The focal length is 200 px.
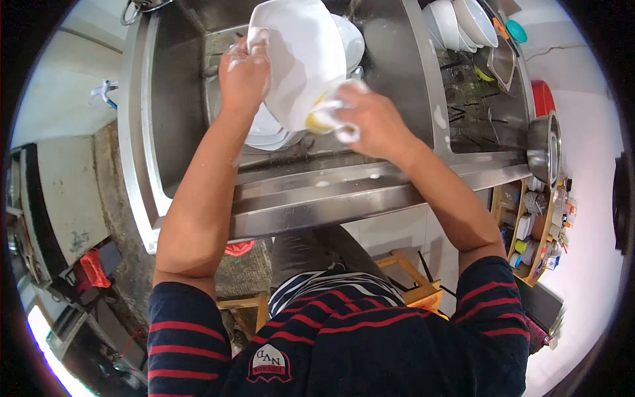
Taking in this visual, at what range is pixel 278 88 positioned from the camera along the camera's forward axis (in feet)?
0.829

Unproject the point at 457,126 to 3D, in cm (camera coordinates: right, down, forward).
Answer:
(46.8, -25.8, 53.6)

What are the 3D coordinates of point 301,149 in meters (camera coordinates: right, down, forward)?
(-0.047, -0.150, 0.554)

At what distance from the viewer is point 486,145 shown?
55.5 centimetres

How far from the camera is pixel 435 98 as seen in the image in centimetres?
30.8

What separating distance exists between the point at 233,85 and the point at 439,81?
0.370 meters

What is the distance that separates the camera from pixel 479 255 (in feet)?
0.830

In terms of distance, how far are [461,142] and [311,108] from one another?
577 mm

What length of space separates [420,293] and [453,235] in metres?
0.936

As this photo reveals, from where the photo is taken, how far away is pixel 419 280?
3.623 ft

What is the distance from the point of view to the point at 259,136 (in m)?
0.462

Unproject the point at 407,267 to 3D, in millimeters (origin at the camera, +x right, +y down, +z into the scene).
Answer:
(587, 424, 1207)

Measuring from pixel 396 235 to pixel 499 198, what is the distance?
4.240 feet

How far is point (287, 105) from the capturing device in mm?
276

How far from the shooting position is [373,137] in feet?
0.834

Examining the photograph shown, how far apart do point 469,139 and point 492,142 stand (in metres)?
0.134

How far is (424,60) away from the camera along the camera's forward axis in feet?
0.928
